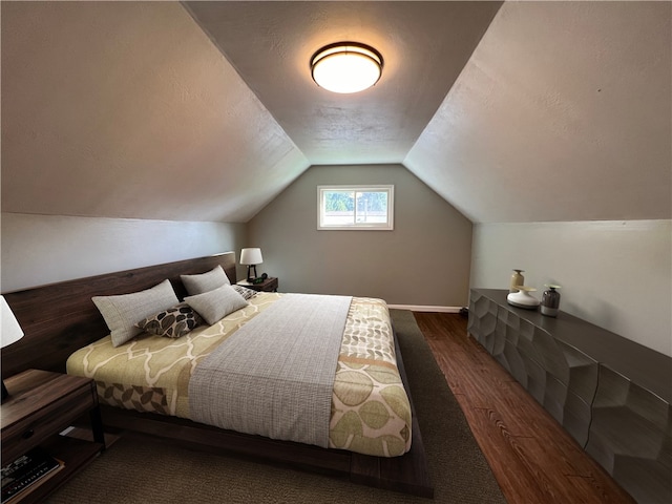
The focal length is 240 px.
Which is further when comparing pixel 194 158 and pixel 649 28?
pixel 194 158

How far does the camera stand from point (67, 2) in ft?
2.91

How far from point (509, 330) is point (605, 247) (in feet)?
3.09

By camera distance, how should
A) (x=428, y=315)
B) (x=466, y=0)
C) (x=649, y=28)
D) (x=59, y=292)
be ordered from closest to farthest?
(x=649, y=28), (x=466, y=0), (x=59, y=292), (x=428, y=315)

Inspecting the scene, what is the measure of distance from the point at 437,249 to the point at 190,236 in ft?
11.9

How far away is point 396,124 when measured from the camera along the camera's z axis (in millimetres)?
2371

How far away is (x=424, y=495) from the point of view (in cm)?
119

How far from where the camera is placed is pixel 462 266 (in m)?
3.93

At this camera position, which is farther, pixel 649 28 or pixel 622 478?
pixel 622 478

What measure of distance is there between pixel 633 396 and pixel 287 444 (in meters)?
1.76

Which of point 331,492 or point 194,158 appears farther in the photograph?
point 194,158

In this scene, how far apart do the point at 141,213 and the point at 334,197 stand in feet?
8.94

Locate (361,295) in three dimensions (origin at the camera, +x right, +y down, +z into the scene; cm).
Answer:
(45, 76, 415)

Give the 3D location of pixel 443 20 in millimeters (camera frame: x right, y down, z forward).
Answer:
(537, -1154, 1192)

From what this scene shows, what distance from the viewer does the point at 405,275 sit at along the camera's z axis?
4047 mm

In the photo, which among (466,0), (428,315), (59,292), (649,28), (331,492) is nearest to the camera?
(649,28)

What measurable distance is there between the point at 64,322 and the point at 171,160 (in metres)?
1.35

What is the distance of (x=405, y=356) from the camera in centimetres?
260

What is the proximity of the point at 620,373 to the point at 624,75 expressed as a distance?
55.1 inches

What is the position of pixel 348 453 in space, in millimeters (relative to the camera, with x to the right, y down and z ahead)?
(67, 1107, 1317)

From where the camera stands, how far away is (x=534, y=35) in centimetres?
110

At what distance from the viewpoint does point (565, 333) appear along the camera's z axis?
1682 mm

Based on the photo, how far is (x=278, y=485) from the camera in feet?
4.27
